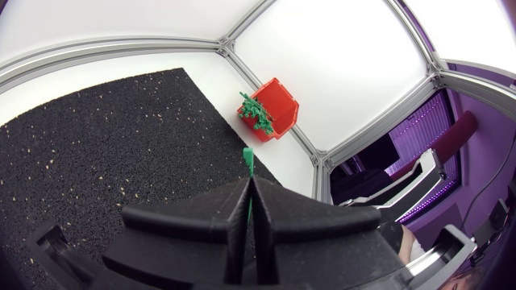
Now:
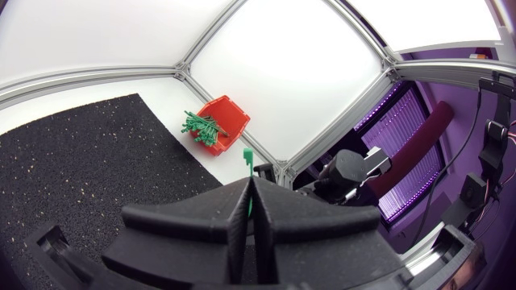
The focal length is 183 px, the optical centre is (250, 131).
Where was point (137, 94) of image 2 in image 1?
[182, 69]
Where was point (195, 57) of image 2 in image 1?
[241, 33]
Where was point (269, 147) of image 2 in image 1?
[311, 136]
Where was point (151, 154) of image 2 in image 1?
[202, 140]
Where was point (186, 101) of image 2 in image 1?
[231, 80]
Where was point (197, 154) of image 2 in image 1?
[247, 140]
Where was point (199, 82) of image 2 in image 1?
[244, 60]
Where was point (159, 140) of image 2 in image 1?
[209, 123]
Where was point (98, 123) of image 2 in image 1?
[139, 102]
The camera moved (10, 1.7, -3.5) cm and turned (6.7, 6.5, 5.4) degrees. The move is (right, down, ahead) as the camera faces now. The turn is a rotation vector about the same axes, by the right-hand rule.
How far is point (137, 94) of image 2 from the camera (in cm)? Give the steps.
Match in image 1: (182, 69)
Lens distortion: too large to triangulate
Depth by eye ~ 48.5 cm
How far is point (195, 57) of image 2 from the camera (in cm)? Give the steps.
Match in image 1: (241, 33)
Lens distortion: too large to triangulate
Depth by eye ~ 81.2 cm
